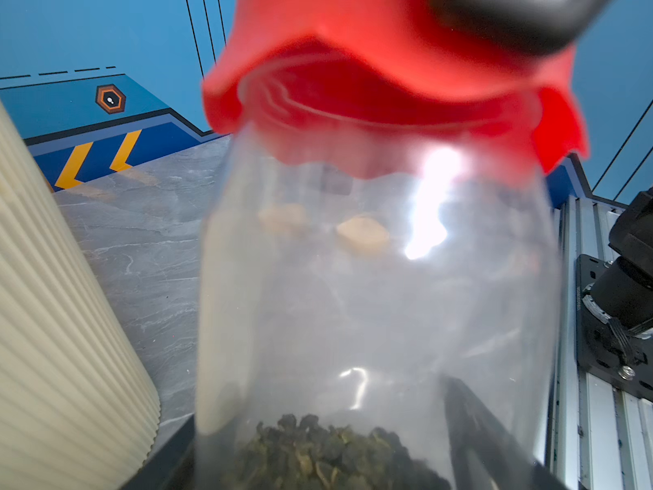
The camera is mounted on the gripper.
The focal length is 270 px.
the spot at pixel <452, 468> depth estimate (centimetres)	19.5
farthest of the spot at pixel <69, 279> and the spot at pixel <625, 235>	spot at pixel <625, 235>
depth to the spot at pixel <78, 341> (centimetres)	14.3
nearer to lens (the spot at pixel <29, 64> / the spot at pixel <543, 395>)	spot at pixel <543, 395>
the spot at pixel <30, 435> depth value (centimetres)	13.3
